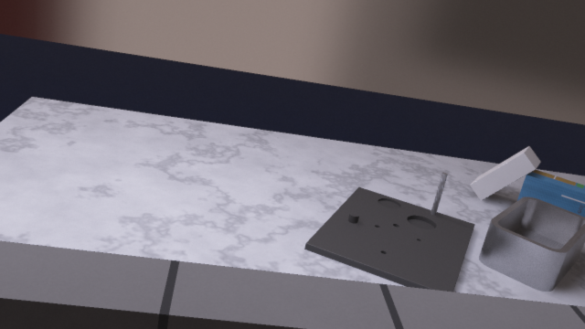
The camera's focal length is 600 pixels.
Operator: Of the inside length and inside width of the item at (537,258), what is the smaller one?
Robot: 7.4 cm.
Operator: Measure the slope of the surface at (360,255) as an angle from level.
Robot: 0°.
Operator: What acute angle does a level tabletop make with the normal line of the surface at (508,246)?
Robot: 0°.
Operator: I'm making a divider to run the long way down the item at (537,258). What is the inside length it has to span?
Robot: 13.3 cm.
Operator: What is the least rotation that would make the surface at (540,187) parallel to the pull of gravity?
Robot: 0°.
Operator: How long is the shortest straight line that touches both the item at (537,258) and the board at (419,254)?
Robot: 1.6 cm.
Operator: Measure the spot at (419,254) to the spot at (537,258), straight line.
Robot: 12.8 cm.
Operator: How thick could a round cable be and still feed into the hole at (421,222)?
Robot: 3.8 cm.
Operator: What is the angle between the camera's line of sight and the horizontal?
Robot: 21°.
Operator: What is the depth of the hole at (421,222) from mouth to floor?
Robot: 0.6 cm.
